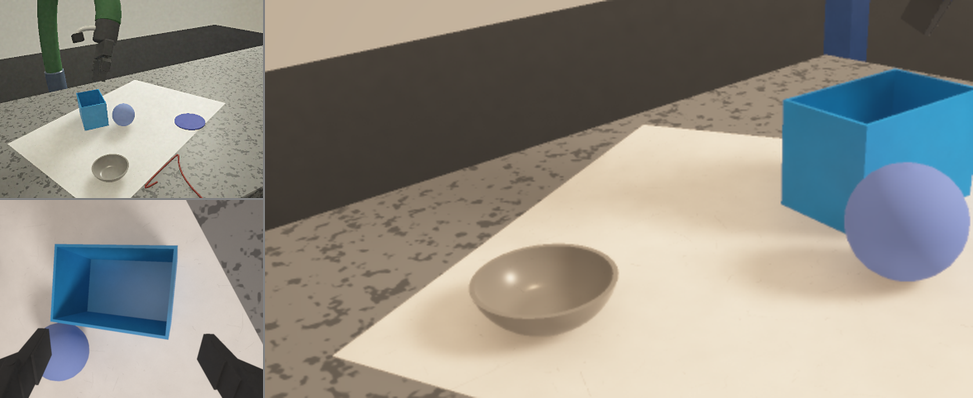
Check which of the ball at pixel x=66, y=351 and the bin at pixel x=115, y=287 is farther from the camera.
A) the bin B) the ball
A
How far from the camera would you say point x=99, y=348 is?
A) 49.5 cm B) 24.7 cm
B
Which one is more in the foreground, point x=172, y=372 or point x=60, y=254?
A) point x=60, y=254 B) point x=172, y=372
A
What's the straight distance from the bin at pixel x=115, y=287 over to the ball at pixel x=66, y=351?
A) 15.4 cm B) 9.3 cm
B
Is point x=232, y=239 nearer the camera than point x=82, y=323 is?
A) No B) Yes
A
